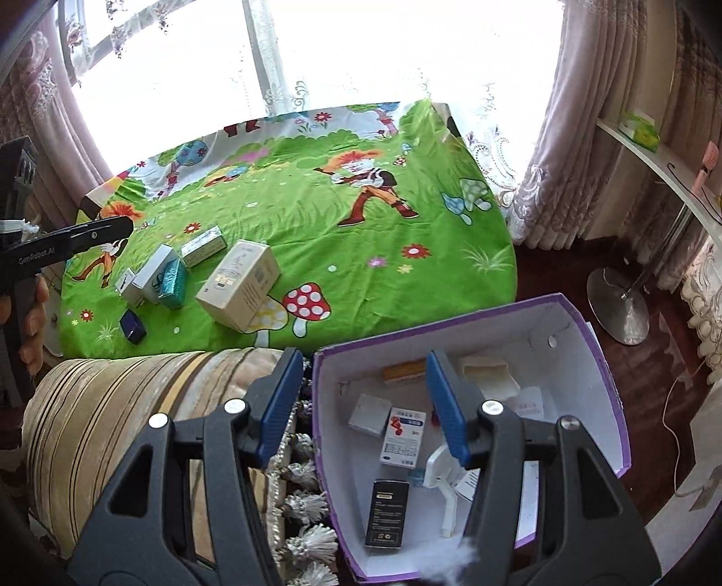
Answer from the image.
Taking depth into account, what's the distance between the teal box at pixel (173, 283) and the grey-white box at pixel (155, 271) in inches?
1.9 inches.
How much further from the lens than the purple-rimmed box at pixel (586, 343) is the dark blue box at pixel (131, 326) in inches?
1.5 inches.
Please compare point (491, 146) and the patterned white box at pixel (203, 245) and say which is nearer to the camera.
The patterned white box at pixel (203, 245).
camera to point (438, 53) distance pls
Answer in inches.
22.6 inches.
